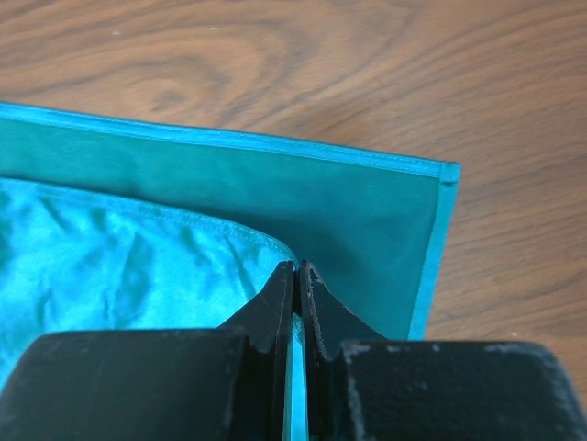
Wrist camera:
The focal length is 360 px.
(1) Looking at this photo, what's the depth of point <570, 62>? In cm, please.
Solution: Roughly 16.4 cm.
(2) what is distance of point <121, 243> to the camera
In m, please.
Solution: About 0.198 m.
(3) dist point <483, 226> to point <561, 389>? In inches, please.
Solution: My estimate is 6.6 in.
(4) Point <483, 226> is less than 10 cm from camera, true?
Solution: no
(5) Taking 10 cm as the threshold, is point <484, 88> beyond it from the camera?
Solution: yes
